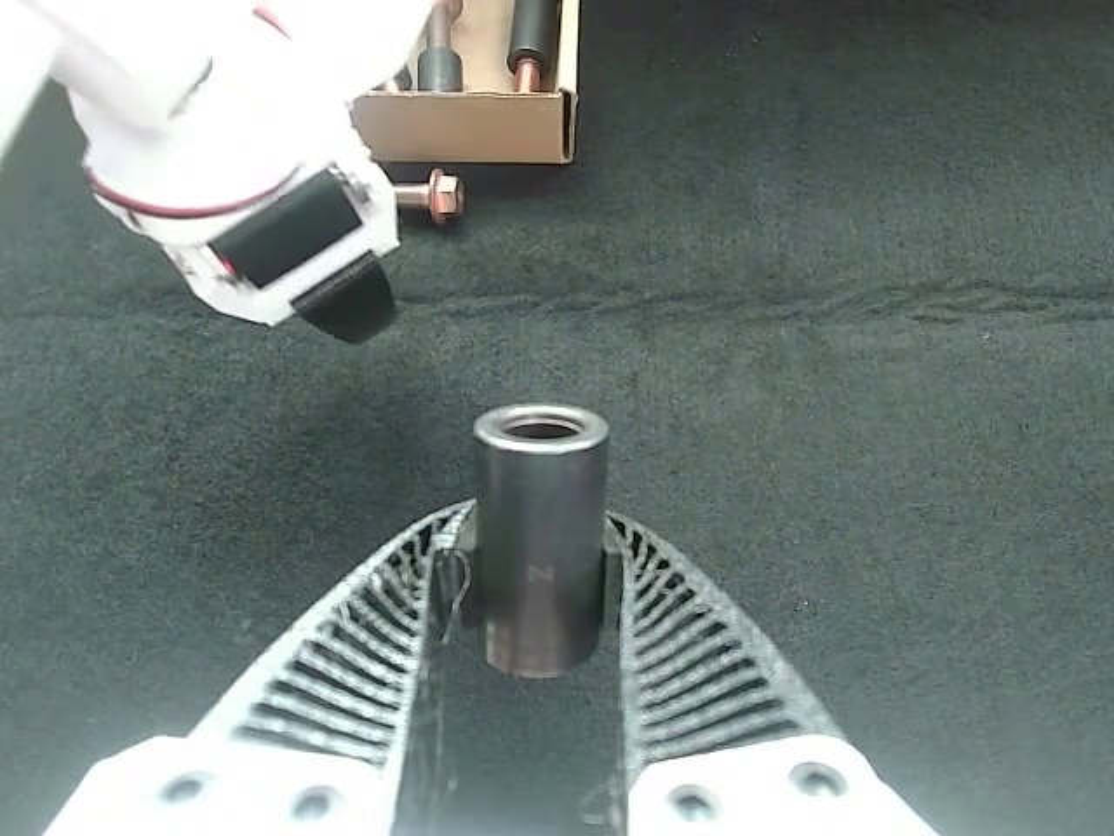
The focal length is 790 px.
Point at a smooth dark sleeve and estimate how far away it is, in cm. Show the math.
Location: (540, 504)
Edges: (530, 678), (540, 405)
Span in the image = √((540 − 530)² + (678 − 405)²) = 273 px
Real span ≈ 4.2 cm
Depth = focal length × real span / span in the image = 790 × 4.2 / 273 = 12.2 cm
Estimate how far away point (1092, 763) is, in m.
0.236
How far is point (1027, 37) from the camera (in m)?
0.343
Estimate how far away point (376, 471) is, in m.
0.279
